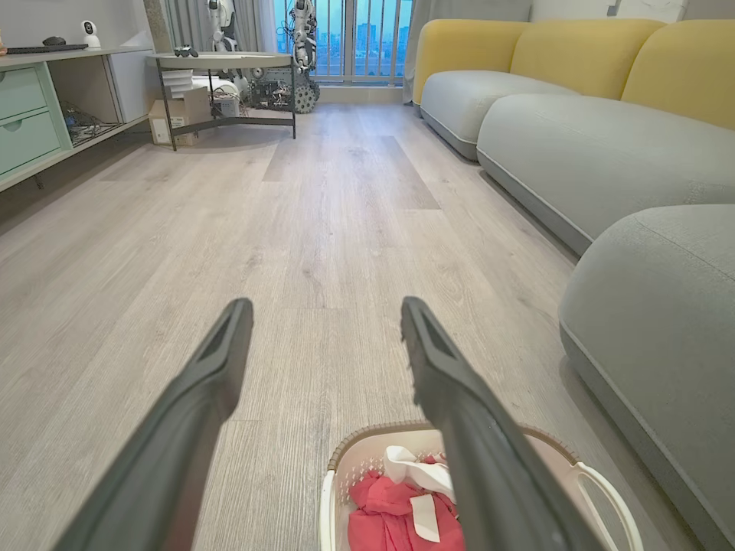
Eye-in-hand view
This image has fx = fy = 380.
> The surface at column 453, row 222 to the surface at column 447, row 275, how far?
approx. 0.4 m
> Which is farther out, the surface at column 517, row 301 or the surface at column 462, row 74?
the surface at column 462, row 74
> How much is the distance from the surface at column 228, row 39 to the surface at column 517, row 301?
approx. 3.0 m
> Please compute the straight-line distance between the surface at column 462, row 74 and the surface at column 237, row 66.
approx. 1.3 m
> What is the depth separation between the surface at column 217, row 149 and the surface at column 228, row 39, the farther of the two?
approx. 0.8 m
> The surface at column 447, row 275 is how far from the camera?
approx. 1.1 m
> If I'm looking through this camera, how far away is the surface at column 453, row 222?
approx. 1.3 m
> How far does the surface at column 237, row 66 lie from the point of view of this shot?
approx. 1.9 m
